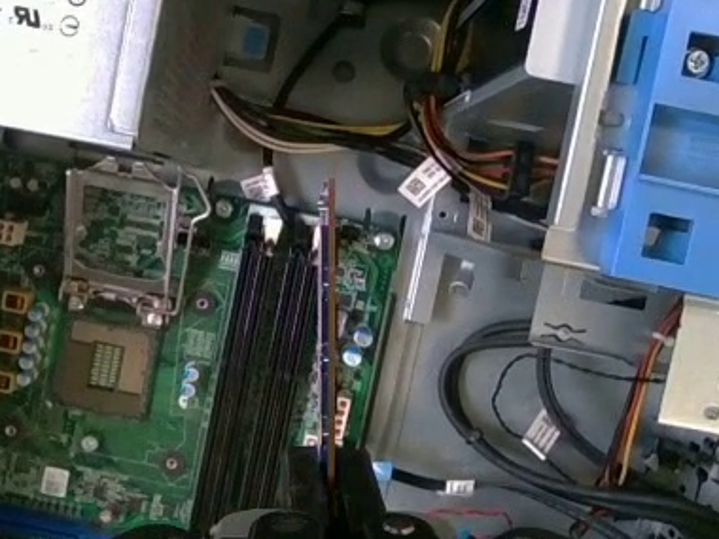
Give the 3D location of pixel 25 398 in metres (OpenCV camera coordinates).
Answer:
(-0.152, 0.059, 0.327)

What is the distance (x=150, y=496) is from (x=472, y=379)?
15.8 cm

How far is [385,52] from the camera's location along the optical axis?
13.21 inches

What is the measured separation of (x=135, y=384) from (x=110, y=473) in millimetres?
44

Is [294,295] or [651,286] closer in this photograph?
[651,286]

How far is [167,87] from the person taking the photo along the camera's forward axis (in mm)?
208

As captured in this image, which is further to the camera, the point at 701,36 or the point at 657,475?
the point at 657,475

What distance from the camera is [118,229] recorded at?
1.058 feet

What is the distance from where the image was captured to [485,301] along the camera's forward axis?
1.162 ft

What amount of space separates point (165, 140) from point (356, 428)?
0.173 metres

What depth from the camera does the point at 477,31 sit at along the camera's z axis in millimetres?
262

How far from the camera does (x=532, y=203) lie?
322 millimetres

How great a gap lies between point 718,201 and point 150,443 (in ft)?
0.826

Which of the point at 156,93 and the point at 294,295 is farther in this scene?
the point at 294,295

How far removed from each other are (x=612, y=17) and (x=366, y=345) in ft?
0.599

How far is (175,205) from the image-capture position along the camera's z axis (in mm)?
304

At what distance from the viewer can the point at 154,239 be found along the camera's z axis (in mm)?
324

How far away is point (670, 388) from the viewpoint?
199mm

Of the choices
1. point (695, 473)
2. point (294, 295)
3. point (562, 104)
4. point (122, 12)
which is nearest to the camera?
point (122, 12)

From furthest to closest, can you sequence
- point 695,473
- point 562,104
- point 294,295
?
point 695,473, point 294,295, point 562,104

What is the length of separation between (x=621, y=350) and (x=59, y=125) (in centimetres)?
22.7

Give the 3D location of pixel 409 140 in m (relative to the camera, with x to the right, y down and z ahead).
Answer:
(0.021, -0.056, 0.328)

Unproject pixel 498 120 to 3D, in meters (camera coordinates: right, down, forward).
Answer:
(0.048, -0.052, 0.264)
